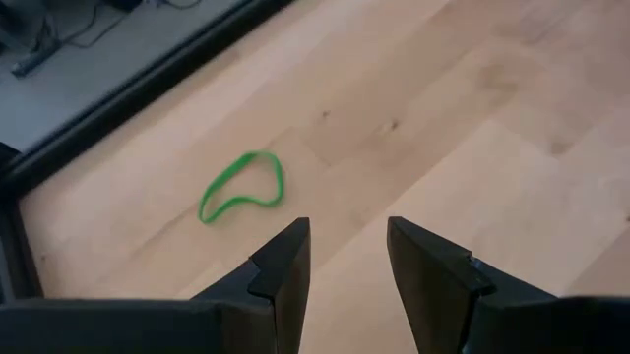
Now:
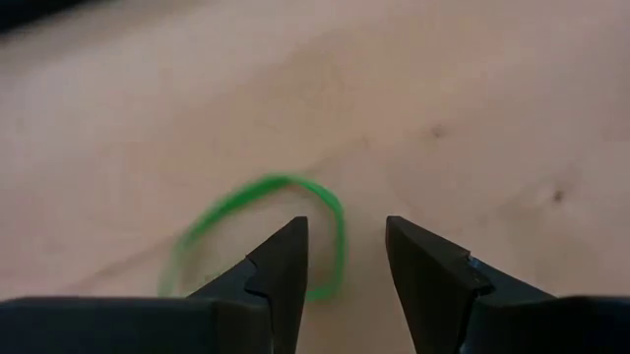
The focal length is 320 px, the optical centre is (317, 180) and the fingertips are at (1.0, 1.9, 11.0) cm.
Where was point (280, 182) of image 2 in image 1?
[251, 155]
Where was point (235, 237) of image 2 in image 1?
[231, 189]
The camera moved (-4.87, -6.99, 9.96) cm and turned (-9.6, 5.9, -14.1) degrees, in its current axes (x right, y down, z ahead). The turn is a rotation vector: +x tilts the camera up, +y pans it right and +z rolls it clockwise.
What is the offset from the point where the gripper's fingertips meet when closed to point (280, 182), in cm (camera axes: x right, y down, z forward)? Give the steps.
In image 1: (251, 155)
Lens distortion: small
With the camera's turn undone = (251, 155) rotated by (9.6, -5.9, 14.1) degrees = (229, 78)
Shift in y = 78 - 182 = -104 px
Pixels from centre = 78 - 180 = -102 px
Depth = (focal length * move down - pixels from centre * move ahead) / shift = (320 * (-6.99) - (-102) * 9.96) / (-104) = (-2236.8 - (-1015.92)) / (-104) = -1220.88 / (-104) = 11.7 cm
Right of the camera = (x - centre x) * depth / focal length = (280 - 317) * 11.7 / 320 = -1.4 cm
Down from the camera = (y - centre y) * depth / focal length = (182 - 180) * 11.7 / 320 = 0.1 cm
Offset = (right, down, depth) - fingertips = (-1.4, 0.1, 11.7) - (1.0, 1.9, 11.0) = (-2.4, -1.8, 0.7) cm
Would closing now pinch that exact spot? maybe
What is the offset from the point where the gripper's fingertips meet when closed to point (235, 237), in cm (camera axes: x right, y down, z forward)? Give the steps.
In image 1: (231, 189)
Lens distortion: small
With the camera's turn undone = (231, 189) rotated by (9.6, -5.9, 14.1) degrees = (200, 108)
Shift in y = 108 - 237 = -129 px
Pixels from centre = 108 - 180 = -72 px
Depth = (focal length * move down - pixels from centre * move ahead) / shift = (320 * (-6.99) - (-72) * 9.96) / (-129) = (-2236.8 - (-717.12)) / (-129) = -1519.68 / (-129) = 11.8 cm
Right of the camera = (x - centre x) * depth / focal length = (235 - 317) * 11.8 / 320 = -3.0 cm
Down from the camera = (y - centre y) * depth / focal length = (237 - 180) * 11.8 / 320 = 2.1 cm
Offset = (right, down, depth) - fingertips = (-3.0, 2.1, 11.8) - (1.0, 1.9, 11.0) = (-4.0, 0.2, 0.8) cm
Would closing now pinch that exact spot? maybe
